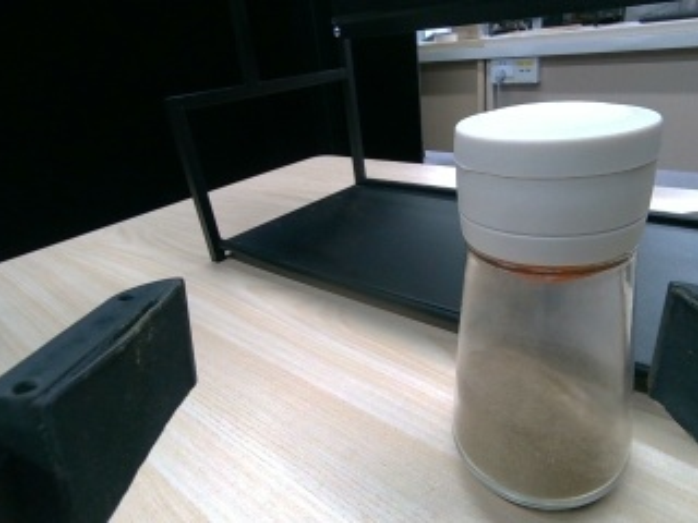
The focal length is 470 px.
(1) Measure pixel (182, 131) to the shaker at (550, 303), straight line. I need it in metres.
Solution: Approximately 0.299m.
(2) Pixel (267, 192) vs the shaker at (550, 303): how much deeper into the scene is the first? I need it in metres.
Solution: Approximately 0.427m.
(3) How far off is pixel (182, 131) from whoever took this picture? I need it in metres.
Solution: Approximately 0.348m.
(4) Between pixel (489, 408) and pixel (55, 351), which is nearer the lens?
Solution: Pixel (55, 351).
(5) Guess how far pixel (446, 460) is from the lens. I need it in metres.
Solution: Approximately 0.188m.
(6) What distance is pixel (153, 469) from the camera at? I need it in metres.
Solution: Approximately 0.204m.
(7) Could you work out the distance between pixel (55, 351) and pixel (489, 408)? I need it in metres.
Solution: Approximately 0.130m.
